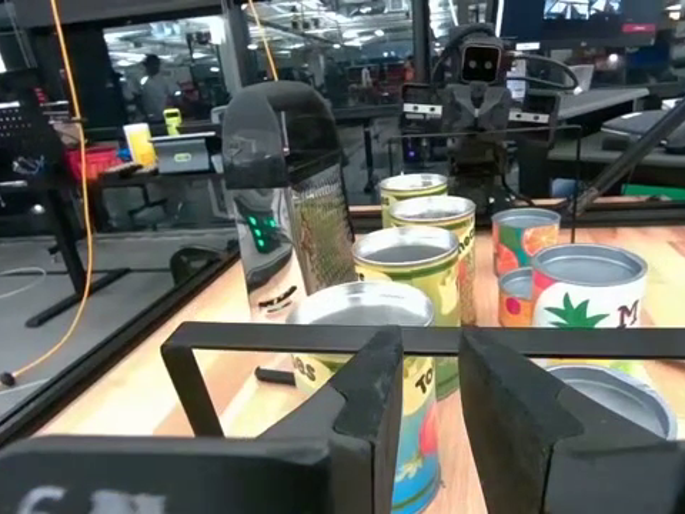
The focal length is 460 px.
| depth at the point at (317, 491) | 3.6 cm. |
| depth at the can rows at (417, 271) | 26.6 cm. |
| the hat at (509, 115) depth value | Not in this picture. |
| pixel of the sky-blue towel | No sky-blue towel visible. |
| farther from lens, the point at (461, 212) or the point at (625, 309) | The point at (461, 212). |
